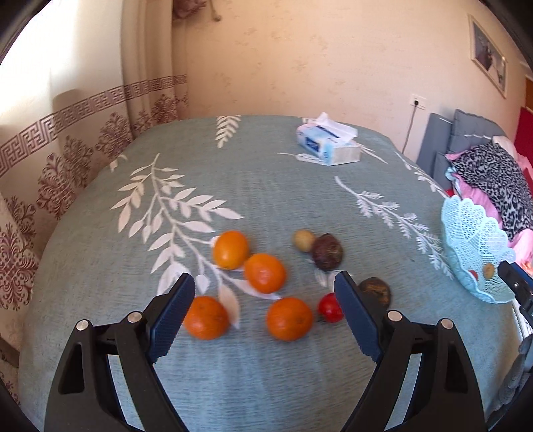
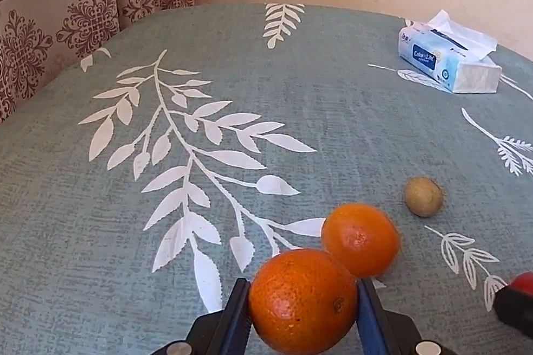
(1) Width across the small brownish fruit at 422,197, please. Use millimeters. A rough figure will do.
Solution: 28 millimetres
